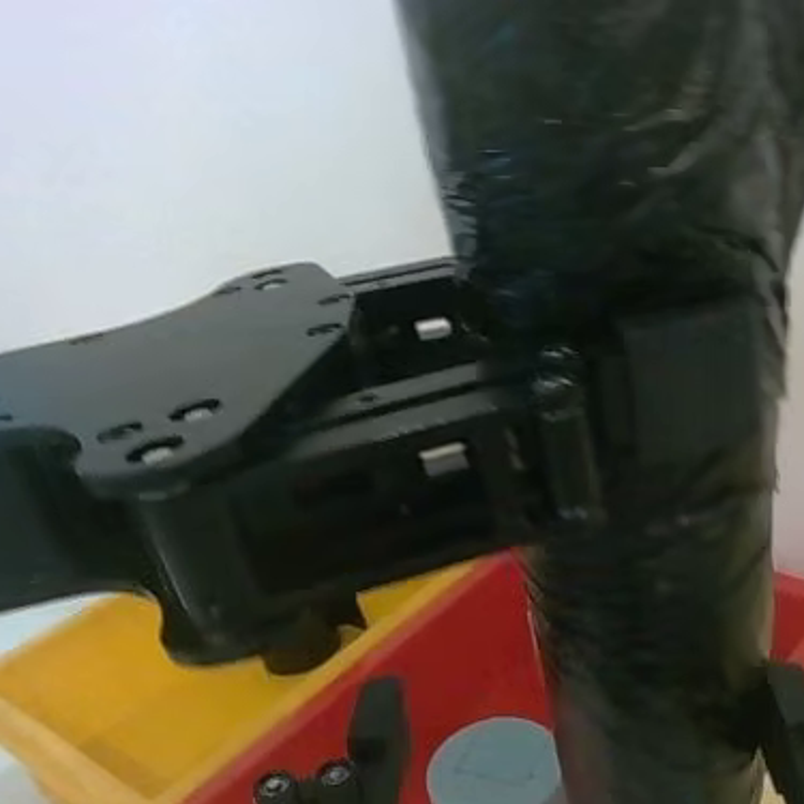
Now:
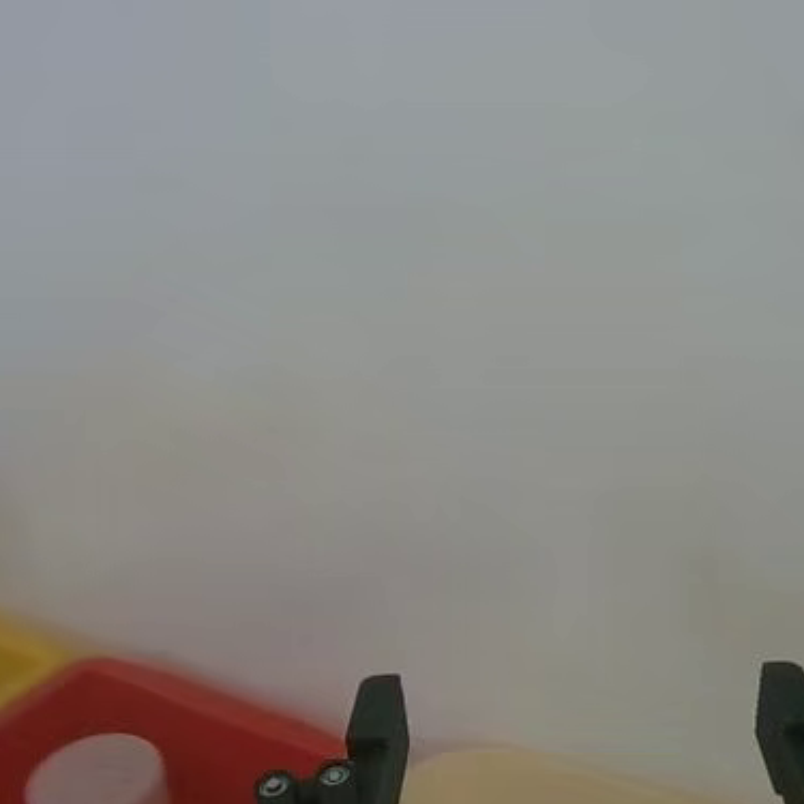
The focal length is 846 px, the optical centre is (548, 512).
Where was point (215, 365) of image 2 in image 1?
hidden
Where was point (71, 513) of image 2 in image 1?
hidden
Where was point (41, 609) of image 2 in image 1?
hidden
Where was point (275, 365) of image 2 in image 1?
hidden
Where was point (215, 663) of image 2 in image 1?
hidden
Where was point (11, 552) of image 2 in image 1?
hidden
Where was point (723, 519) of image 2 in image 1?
out of view
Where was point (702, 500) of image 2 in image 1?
out of view
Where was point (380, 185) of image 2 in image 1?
out of view
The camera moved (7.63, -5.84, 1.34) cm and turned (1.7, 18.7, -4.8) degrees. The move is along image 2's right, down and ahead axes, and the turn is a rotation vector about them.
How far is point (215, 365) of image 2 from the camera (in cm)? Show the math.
Match in image 1: hidden, so can't triangulate
Depth ≈ 35.7 cm
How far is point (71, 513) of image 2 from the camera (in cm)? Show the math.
Match in image 1: hidden, so can't triangulate
Depth ≈ 42.2 cm
